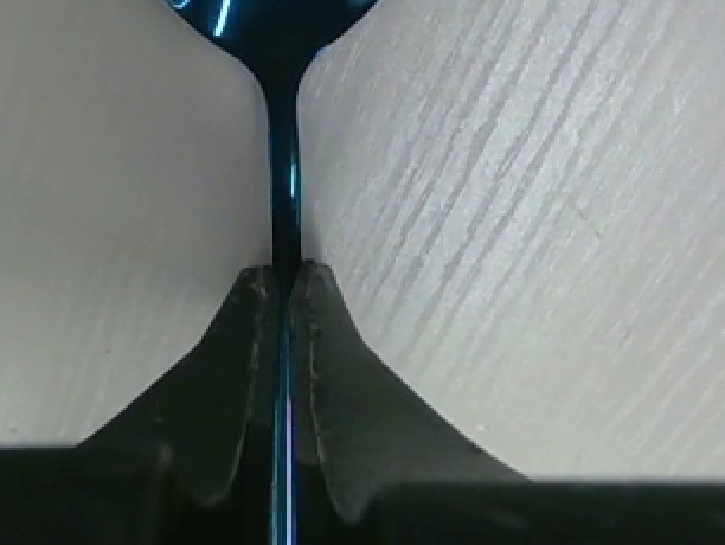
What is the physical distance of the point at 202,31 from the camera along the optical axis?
11.8 cm

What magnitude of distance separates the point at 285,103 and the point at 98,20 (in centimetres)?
2.8

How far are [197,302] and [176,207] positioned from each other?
18 mm

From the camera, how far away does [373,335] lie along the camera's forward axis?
158 millimetres

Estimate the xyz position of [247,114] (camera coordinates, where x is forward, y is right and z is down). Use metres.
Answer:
(0.133, -0.017, -0.023)

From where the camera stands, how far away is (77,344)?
5.98 inches

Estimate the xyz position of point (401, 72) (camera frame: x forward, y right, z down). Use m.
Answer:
(0.133, 0.006, -0.029)

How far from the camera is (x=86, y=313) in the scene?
0.487ft

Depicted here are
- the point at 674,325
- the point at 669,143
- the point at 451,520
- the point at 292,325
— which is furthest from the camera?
the point at 674,325

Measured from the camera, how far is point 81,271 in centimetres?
14.4

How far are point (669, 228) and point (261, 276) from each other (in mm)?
67

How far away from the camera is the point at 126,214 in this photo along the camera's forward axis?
0.459 ft

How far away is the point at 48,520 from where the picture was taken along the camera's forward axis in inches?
1.28

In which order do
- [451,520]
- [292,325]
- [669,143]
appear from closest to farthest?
[451,520], [292,325], [669,143]

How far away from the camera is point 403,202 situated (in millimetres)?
145

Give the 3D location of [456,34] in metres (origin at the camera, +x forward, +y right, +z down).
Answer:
(0.131, 0.013, -0.034)

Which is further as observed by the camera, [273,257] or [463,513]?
[273,257]

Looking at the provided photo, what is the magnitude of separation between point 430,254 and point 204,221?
0.036 meters

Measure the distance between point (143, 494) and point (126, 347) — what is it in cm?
12.1

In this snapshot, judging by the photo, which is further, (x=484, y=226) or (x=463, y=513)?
(x=484, y=226)

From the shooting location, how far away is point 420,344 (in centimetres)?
16.1

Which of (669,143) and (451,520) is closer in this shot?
(451,520)

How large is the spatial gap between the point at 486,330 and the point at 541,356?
0.039 ft
